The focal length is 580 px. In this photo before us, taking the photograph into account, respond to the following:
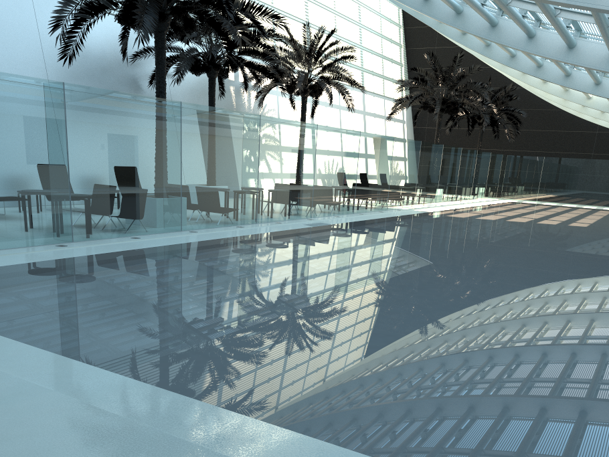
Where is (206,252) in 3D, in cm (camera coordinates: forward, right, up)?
(1063, -177, -44)

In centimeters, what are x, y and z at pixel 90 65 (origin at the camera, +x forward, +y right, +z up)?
(1902, -652, 487)

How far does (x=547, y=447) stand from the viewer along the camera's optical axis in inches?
142

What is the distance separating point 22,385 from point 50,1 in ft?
55.2

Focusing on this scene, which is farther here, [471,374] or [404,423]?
[471,374]

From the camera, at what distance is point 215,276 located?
851cm

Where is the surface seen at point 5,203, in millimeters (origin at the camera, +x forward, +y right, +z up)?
(9428, -4730, 380)

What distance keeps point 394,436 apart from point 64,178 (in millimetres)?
8493

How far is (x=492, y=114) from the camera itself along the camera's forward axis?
116ft

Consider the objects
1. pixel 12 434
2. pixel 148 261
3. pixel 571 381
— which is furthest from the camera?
pixel 148 261

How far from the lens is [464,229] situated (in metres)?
17.8

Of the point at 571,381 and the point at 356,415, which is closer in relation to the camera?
the point at 356,415

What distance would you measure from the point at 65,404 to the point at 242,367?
1.49m

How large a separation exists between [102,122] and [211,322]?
20.6ft

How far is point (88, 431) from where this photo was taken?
3.36 m

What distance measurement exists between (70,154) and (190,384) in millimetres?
7295

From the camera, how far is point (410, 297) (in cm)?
790

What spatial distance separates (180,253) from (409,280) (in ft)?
13.3

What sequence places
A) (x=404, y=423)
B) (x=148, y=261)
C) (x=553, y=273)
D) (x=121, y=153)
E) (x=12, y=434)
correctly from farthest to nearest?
(x=121, y=153), (x=553, y=273), (x=148, y=261), (x=404, y=423), (x=12, y=434)

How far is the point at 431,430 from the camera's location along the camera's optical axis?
12.4 ft

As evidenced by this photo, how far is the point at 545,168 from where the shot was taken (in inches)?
1455

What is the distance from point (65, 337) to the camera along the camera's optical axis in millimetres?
5283

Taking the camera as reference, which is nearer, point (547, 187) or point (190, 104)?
point (190, 104)
